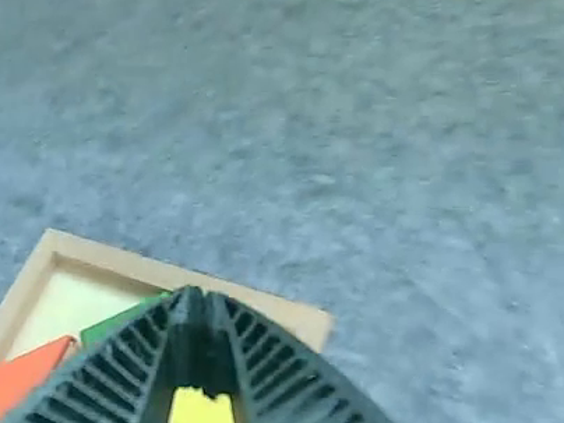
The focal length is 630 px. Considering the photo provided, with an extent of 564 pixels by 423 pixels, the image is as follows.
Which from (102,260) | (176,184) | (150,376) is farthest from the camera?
(176,184)

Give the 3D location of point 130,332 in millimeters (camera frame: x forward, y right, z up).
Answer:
(111, -27, -21)

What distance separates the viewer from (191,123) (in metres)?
0.276

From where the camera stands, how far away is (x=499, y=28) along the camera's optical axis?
0.921 ft

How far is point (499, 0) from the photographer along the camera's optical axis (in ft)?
0.948

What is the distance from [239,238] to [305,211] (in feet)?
0.090

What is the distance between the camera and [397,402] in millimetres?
207

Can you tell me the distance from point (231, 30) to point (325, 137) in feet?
0.269

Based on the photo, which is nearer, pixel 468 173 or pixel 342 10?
pixel 468 173

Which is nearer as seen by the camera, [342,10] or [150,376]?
[150,376]

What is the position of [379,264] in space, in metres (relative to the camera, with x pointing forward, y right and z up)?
(0.231, 0.035, -0.019)

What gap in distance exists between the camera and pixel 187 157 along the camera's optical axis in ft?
0.874

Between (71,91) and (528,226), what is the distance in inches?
8.19

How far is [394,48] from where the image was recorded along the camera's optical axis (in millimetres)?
282

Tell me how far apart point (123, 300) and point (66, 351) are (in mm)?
27

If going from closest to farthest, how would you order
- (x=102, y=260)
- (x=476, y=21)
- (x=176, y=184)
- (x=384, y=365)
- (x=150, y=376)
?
(x=150, y=376), (x=384, y=365), (x=102, y=260), (x=176, y=184), (x=476, y=21)

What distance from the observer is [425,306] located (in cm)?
22.1

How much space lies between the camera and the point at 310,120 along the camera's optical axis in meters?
0.268

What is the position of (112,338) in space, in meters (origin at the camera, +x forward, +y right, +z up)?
(0.106, -0.029, -0.022)

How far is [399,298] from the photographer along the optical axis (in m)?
0.223

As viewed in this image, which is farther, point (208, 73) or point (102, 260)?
point (208, 73)

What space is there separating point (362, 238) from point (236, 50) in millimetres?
115

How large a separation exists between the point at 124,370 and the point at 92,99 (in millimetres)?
215
